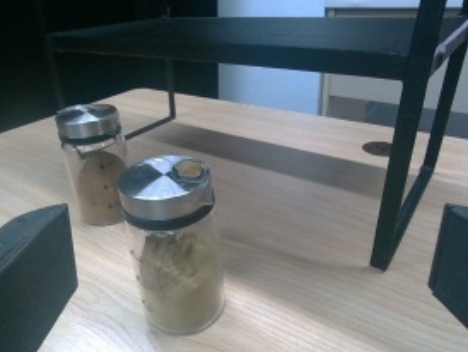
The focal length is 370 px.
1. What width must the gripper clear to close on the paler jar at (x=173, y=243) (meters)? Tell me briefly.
From the image, the width of the paler jar at (x=173, y=243) is estimated at 0.068 m.
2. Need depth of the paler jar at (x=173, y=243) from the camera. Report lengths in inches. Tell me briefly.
The camera is separated from the paler jar at (x=173, y=243) by 10.9 in.
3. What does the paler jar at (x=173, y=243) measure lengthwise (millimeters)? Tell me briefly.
Lengthwise, the paler jar at (x=173, y=243) comes in at around 149 mm.
